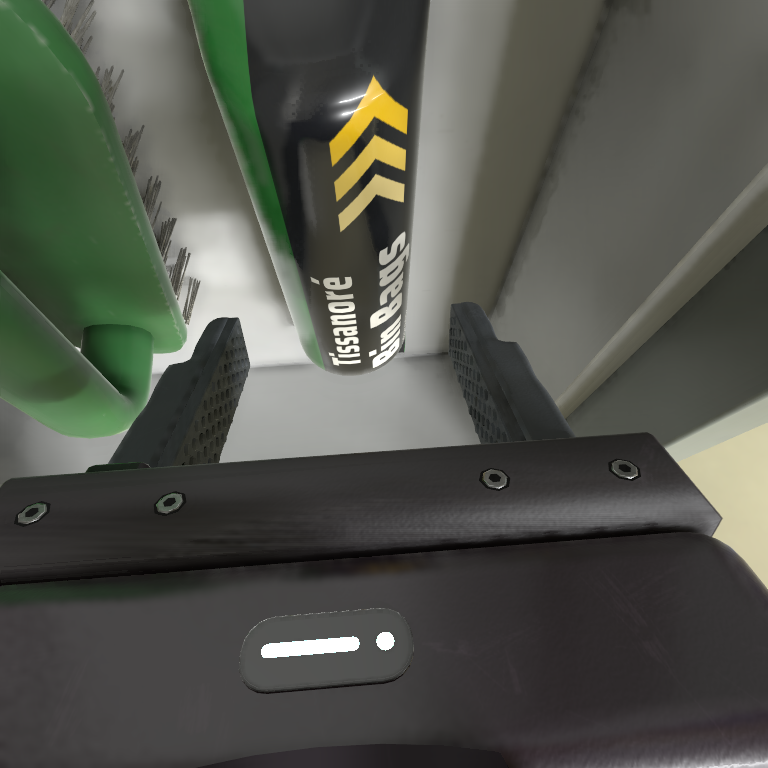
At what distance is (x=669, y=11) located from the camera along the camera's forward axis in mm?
102

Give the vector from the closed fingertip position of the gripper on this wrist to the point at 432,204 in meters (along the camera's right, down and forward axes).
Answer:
(0.032, -0.055, 0.023)

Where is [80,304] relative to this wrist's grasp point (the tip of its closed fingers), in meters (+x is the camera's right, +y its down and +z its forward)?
(-0.100, -0.012, 0.008)

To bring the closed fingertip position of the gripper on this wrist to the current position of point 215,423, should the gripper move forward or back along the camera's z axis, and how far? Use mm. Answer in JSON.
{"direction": "back", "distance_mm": 37}

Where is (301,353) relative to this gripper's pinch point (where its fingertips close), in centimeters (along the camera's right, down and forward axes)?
(-4.0, -0.2, 12.9)

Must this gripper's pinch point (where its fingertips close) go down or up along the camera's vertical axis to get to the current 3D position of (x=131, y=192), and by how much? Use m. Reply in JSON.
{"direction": "up", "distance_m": 0.037}

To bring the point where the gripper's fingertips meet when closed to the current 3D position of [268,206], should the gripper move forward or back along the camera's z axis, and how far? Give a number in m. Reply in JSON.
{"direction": "back", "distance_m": 0.042}

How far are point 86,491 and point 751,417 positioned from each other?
143mm

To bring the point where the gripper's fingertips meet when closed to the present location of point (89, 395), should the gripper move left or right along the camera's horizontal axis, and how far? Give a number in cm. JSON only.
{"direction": "left", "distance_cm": 7.8}

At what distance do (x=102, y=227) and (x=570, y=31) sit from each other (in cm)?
14.7

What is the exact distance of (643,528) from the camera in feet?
0.211

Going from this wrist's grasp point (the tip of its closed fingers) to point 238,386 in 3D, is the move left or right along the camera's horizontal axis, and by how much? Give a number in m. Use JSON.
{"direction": "left", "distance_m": 0.034}

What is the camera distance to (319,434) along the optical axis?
0.283 meters

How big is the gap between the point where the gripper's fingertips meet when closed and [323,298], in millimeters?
18

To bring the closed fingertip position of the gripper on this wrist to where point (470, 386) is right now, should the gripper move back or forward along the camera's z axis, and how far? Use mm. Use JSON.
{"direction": "back", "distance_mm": 30}

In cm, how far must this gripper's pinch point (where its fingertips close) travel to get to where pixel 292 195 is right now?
5.9

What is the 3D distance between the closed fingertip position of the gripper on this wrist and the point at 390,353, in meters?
0.042

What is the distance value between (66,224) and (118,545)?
0.114 meters

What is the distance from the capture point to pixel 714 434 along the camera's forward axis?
0.407ft

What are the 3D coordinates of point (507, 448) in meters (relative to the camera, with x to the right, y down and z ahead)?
(0.021, 0.011, 0.078)
